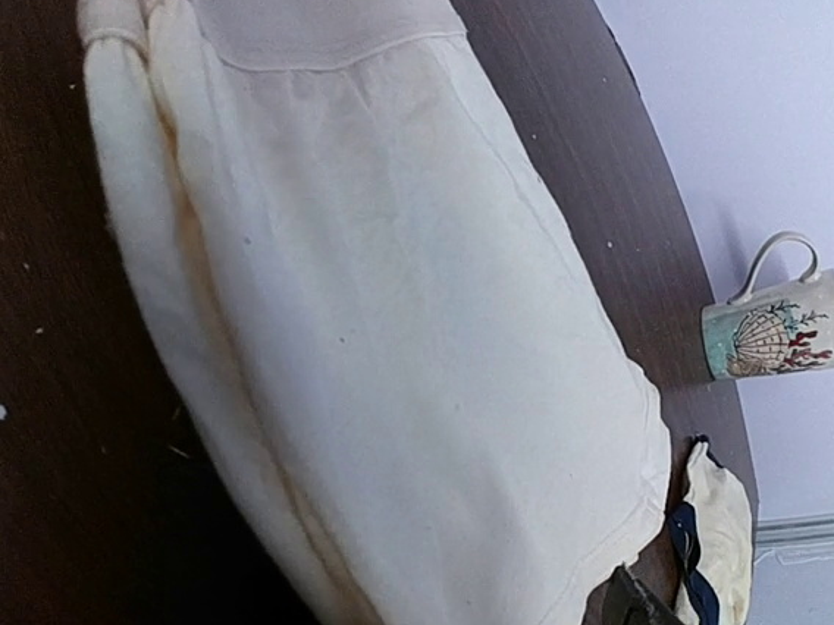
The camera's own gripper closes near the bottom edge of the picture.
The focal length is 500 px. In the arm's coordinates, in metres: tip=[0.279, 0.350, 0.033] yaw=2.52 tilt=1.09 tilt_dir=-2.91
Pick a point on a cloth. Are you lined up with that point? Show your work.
Cloth: pixel (422, 410)
Where the gripper would land if lowered straight down: (428, 598)
Error right in the image: about -0.005 m
Error up in the image: about 0.043 m
Image right, in the arm's axes = (cos(yaw), sin(yaw)) = (cos(2.52), sin(2.52)) = (-0.813, 0.582)
Image up, in the arm's axes = (-sin(yaw), cos(yaw)) = (-0.582, -0.813)
Move = error right * image right + error up * image up = -0.005 * (-0.813, 0.582) + 0.043 * (-0.582, -0.813) = (-0.021, -0.038) m
Goal = tip + move = (0.279, 0.350) + (-0.021, -0.038) = (0.258, 0.312) m
Distance to move = sqrt((-0.021)^2 + (-0.038)^2) = 0.043 m
Lined up (within 0.02 m)? 0.043 >= 0.02, so no
